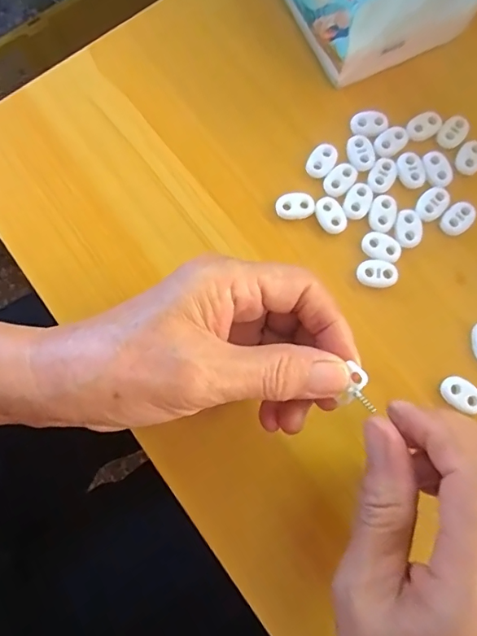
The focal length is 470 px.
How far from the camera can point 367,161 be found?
0.907 feet

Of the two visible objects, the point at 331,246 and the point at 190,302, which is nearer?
the point at 190,302

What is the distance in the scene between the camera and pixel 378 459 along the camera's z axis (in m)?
0.190

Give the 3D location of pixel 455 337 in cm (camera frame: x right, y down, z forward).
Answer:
(12.2, 0.9, 27.1)

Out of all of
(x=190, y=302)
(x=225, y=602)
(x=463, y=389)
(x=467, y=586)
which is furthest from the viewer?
(x=225, y=602)

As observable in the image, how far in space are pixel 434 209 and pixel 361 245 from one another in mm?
48

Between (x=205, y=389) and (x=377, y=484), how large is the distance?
0.075 m

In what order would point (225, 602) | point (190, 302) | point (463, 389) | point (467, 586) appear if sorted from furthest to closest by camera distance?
point (225, 602) → point (463, 389) → point (190, 302) → point (467, 586)

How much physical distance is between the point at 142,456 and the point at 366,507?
31.6 cm

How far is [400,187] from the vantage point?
0.903ft

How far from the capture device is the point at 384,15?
234mm

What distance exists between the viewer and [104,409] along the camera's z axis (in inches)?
7.56

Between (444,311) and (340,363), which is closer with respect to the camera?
(340,363)

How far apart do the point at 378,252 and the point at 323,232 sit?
34mm

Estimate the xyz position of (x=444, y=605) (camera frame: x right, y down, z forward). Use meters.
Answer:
(0.064, 0.088, 0.161)

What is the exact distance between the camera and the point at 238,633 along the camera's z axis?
37.3 centimetres

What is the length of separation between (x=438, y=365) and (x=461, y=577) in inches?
5.02

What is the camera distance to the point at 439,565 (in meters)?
0.166

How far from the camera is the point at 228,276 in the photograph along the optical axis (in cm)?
19.8

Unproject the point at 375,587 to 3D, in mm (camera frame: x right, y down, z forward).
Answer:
(49, 94, 182)

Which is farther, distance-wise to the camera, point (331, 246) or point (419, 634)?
point (331, 246)

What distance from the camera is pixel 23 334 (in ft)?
0.696
